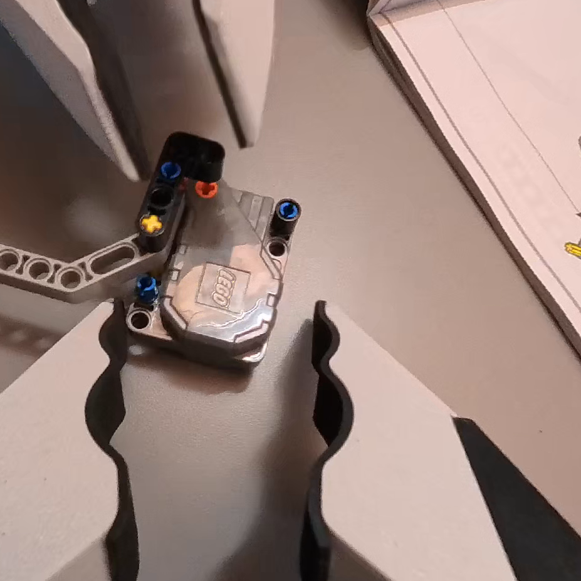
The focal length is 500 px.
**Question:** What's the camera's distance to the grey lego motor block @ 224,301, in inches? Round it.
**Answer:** 5 inches

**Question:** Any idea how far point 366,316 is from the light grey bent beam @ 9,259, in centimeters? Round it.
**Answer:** 11 centimeters

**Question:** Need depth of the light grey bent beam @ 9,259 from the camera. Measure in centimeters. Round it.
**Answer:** 12 centimeters

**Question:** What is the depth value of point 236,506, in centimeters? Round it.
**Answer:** 13 centimeters

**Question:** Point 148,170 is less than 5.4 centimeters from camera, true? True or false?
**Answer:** false

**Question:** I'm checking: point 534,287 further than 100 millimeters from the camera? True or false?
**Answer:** true

